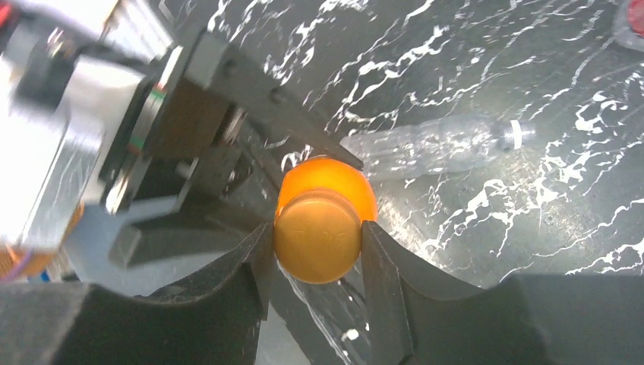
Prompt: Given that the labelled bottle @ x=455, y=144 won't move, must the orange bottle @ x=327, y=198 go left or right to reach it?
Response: Right.

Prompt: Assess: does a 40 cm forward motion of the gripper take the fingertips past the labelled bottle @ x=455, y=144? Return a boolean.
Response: True

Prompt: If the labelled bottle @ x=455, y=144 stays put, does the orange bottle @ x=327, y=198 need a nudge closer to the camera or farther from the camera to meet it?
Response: Farther.

